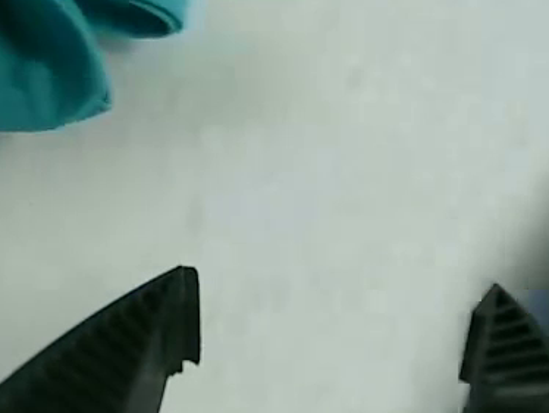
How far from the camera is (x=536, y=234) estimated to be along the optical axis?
0.221 metres

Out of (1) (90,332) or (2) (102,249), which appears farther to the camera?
(2) (102,249)

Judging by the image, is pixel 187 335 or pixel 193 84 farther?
pixel 193 84

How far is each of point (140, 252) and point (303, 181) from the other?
5.4 centimetres

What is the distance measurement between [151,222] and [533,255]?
0.123 metres

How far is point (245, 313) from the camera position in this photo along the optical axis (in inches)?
7.89

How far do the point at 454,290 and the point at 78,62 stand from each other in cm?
13.3

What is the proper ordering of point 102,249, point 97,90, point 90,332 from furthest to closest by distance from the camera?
point 102,249 → point 97,90 → point 90,332

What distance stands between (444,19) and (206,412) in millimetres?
145

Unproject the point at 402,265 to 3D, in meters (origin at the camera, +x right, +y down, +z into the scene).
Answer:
(0.040, 0.018, 0.211)

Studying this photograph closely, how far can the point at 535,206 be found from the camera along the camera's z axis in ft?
0.726

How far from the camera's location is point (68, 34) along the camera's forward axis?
15.8 centimetres

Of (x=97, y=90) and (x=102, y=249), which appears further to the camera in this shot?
(x=102, y=249)

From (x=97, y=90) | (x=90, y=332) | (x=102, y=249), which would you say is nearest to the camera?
(x=90, y=332)

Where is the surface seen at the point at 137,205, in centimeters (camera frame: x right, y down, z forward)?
(-4.1, 0.0, 19.6)

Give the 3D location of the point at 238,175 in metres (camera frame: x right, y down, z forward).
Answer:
(-0.011, -0.009, 0.202)

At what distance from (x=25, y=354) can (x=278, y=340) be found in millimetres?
74

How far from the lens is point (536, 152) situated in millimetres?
223

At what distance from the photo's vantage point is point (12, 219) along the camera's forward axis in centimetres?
18.8

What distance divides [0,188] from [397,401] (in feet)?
0.445

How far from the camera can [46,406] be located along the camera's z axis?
0.092 meters

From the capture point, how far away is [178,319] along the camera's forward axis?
0.400 ft

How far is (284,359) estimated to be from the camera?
0.663 feet
